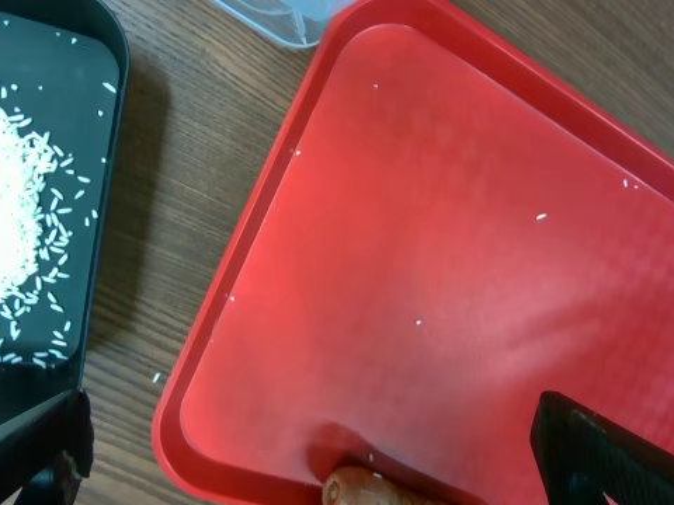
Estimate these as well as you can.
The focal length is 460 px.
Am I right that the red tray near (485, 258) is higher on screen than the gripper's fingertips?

Yes.

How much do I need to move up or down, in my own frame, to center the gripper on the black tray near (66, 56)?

Up 0.062 metres.

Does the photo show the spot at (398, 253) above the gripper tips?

Yes.

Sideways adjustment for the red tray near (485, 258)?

Right 0.106 metres.

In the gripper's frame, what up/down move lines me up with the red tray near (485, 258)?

Down 0.055 metres.

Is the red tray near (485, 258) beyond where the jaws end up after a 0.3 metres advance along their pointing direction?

No.

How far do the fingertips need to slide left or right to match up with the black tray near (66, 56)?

Left 0.114 metres.

